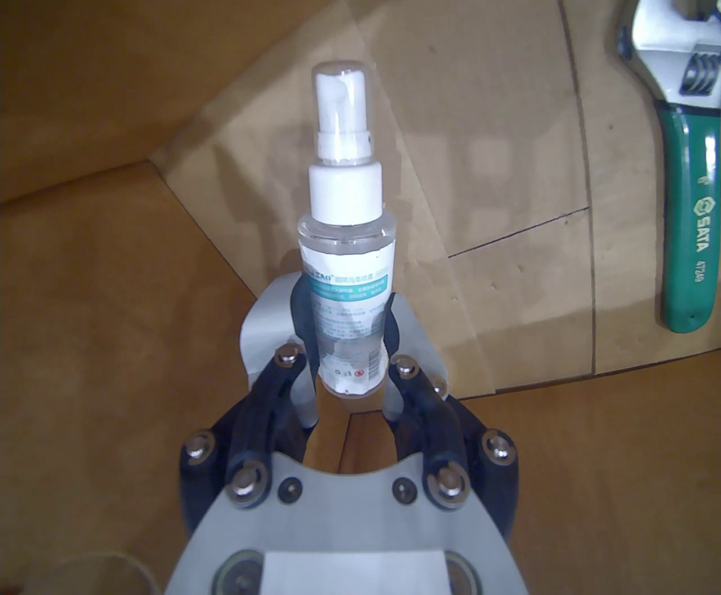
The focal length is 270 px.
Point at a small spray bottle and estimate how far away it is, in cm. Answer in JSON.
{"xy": [346, 236], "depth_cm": 10.1}
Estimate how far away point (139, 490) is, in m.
0.091
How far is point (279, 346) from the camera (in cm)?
9.9
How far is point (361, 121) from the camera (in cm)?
8.6
